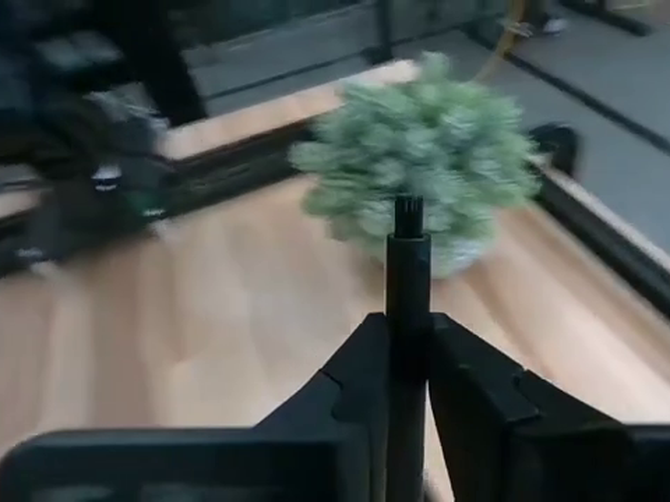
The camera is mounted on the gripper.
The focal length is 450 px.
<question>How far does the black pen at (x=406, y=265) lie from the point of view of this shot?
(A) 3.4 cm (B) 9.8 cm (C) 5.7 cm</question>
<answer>B</answer>
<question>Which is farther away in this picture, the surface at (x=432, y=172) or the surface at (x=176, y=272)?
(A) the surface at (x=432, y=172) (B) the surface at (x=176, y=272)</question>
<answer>B</answer>
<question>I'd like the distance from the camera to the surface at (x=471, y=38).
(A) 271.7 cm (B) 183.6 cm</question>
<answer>A</answer>
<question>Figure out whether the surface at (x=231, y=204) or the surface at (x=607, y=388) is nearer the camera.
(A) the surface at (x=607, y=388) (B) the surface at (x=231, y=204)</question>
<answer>A</answer>
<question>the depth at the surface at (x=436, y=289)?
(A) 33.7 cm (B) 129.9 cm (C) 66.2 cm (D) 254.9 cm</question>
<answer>A</answer>
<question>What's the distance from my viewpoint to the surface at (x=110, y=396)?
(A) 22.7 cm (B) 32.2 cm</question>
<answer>B</answer>
